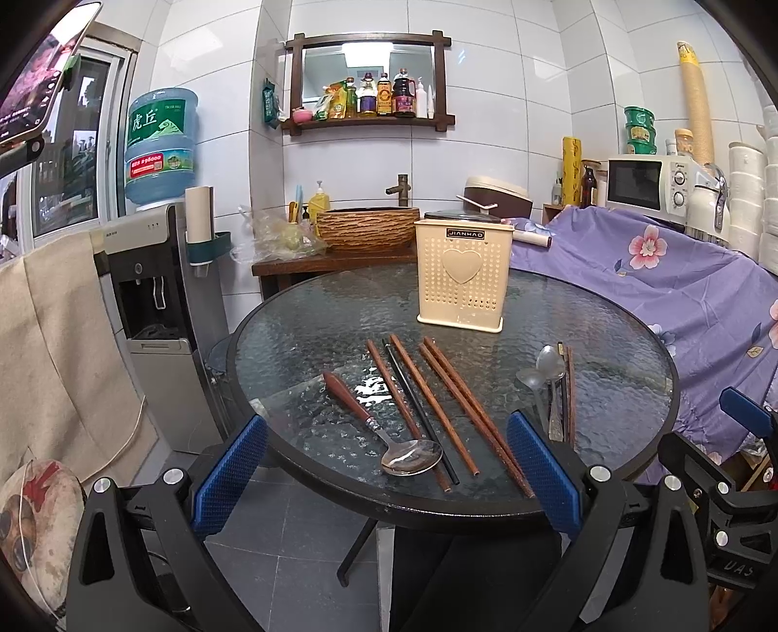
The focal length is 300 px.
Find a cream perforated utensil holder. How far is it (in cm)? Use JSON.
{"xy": [463, 257], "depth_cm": 40.3}
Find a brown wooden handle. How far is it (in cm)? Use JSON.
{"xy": [336, 387], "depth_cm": 30.2}
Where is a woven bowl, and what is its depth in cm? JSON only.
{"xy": [355, 229], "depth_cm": 93.4}
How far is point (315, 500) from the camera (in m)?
0.858
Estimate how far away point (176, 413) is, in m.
0.884
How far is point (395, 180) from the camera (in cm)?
125.6
